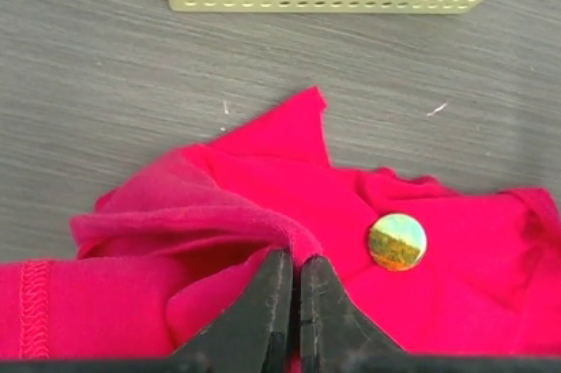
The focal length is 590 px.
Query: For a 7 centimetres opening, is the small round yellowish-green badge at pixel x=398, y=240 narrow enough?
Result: yep
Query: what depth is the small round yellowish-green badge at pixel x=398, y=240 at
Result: Depth: 44.2 centimetres.
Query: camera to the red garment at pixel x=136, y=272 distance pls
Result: The depth is 17.3 centimetres.
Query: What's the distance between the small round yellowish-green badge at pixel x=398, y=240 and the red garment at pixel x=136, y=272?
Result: I get 29.5 centimetres.
